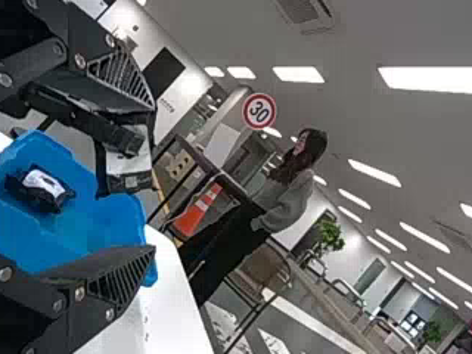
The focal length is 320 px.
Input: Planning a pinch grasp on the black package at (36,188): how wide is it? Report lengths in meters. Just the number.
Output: 0.056
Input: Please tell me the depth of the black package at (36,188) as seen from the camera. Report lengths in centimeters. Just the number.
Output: 48.6
